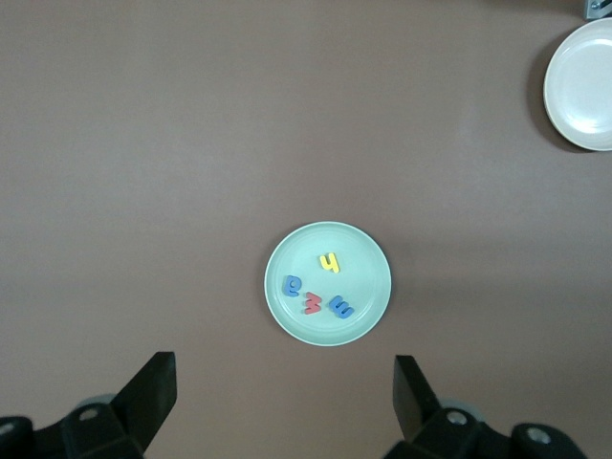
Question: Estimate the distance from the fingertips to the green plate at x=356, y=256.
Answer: 447 millimetres

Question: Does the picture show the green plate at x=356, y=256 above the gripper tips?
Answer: yes

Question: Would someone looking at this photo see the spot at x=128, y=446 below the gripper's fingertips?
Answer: yes

